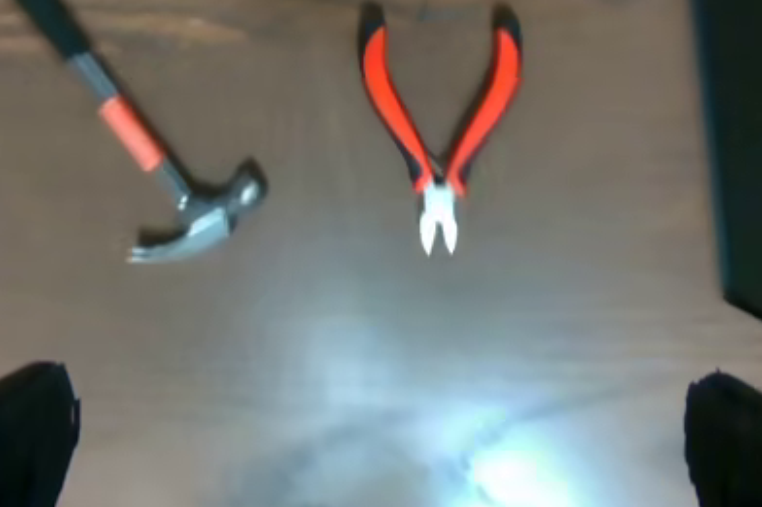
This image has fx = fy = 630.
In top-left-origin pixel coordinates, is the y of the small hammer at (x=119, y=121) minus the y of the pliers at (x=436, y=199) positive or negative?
Negative
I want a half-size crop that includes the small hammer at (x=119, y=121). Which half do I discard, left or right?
Right
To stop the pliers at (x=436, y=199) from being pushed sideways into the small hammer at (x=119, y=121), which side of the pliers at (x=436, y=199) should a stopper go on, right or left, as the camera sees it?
Left
